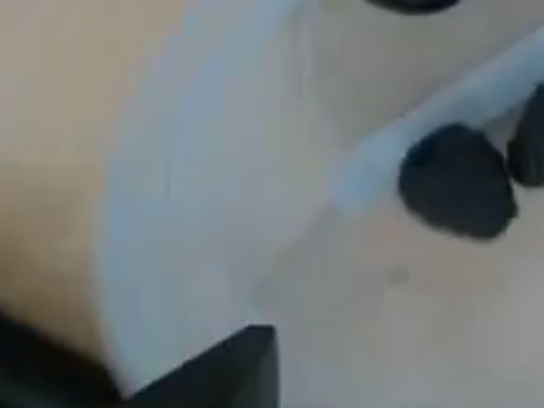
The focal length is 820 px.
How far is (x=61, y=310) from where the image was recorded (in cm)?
22.1

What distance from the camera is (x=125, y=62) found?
0.598 ft

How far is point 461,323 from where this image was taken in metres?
0.216

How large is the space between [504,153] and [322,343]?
75mm

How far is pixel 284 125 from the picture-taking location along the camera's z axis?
188 mm

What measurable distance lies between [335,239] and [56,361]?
7.9cm

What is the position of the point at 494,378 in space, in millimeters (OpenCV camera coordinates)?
(63, 50, 226)

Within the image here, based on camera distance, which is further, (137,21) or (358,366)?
(358,366)

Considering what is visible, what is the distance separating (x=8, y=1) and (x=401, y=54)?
8.2 cm

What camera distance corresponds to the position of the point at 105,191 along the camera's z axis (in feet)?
0.657

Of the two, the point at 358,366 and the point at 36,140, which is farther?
the point at 358,366

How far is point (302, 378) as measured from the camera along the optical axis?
0.229 m

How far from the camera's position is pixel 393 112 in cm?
18.4

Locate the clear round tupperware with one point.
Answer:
[525,209]

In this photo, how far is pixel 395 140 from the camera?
0.613 feet

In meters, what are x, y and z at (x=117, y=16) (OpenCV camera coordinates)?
(-0.031, -0.039, 0.177)

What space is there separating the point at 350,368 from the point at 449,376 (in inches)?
1.11
